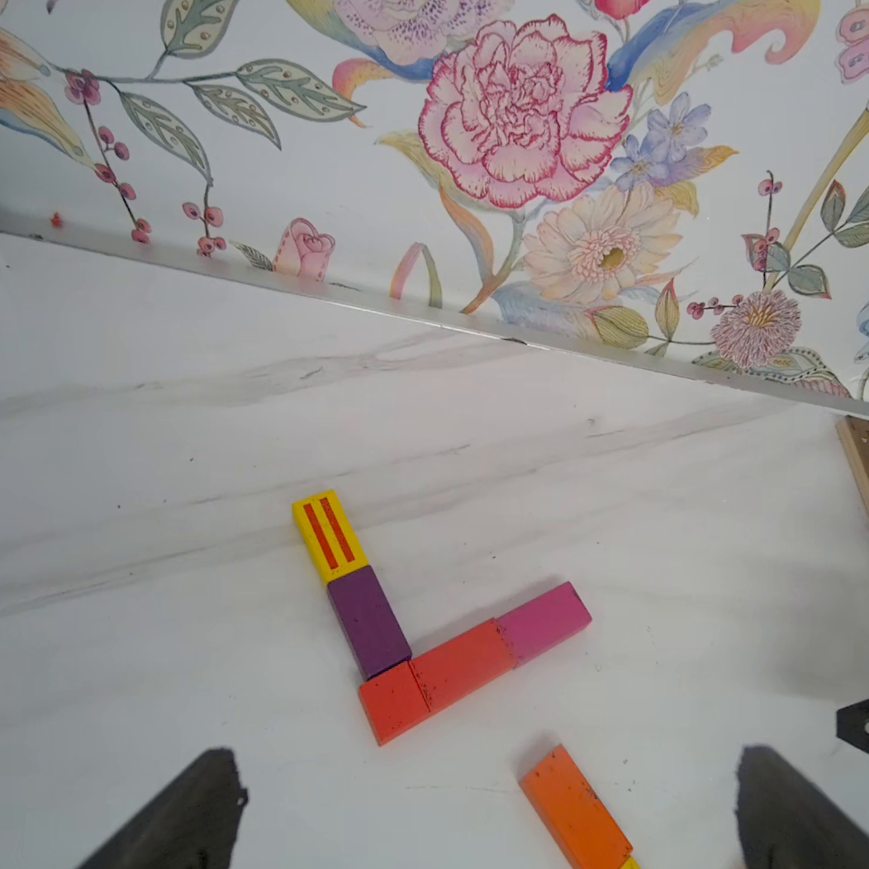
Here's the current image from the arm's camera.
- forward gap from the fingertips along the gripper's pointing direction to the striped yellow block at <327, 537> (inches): 9.1
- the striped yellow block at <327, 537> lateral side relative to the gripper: left
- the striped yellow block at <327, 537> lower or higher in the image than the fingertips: higher
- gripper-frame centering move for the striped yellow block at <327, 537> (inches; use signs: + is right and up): -4.0, -4.2
